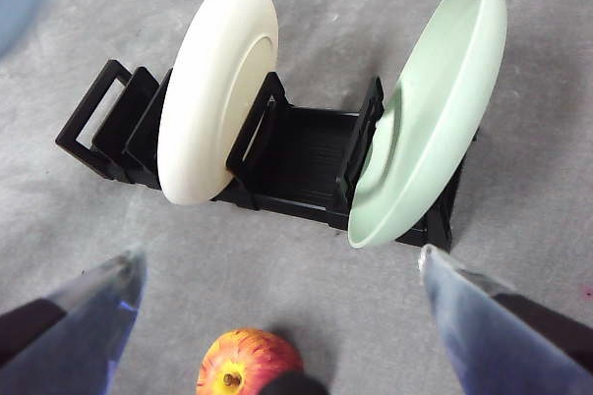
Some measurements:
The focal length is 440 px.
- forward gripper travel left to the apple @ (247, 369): 4.4 inches.
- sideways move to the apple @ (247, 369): 1.0 inches to the left.
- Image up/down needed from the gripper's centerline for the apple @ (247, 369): Down.
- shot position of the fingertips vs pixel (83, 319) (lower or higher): Higher.
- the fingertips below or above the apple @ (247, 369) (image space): Above.
